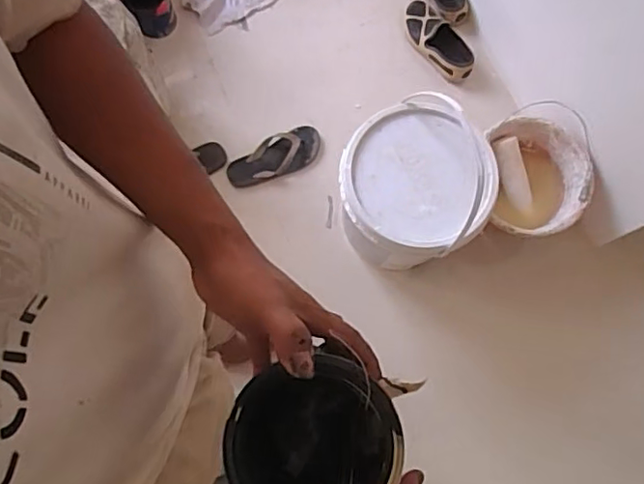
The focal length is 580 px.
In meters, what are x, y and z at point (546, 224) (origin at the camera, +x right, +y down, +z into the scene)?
(0.503, -0.041, 1.315)

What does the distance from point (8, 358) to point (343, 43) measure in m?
1.430

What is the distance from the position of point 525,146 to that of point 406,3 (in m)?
0.527

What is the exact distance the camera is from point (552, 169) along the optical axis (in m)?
1.375

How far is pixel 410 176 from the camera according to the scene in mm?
1163

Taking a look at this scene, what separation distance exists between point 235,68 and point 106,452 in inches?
52.84

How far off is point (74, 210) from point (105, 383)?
11.9cm

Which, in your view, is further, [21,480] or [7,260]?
[21,480]

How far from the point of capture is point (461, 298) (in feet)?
4.697

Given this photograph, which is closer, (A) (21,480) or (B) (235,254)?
(A) (21,480)

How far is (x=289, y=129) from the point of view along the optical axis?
1.507 metres

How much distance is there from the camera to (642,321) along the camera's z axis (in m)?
1.367

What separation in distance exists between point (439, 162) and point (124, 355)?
903 millimetres

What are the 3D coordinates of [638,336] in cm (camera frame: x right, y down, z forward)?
(72.6, 21.5, 135.8)

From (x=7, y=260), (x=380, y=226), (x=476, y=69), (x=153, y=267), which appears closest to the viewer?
(x=7, y=260)

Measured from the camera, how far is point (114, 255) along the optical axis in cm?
37.2

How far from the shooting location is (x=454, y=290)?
1438 mm

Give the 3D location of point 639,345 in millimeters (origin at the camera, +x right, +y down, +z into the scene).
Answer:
(723, 233, 1348)

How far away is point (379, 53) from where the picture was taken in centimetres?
155.6

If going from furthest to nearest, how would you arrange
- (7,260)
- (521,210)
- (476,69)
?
(476,69), (521,210), (7,260)

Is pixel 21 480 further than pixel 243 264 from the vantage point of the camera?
No

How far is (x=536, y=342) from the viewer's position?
1.397 metres

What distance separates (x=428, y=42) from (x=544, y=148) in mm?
417
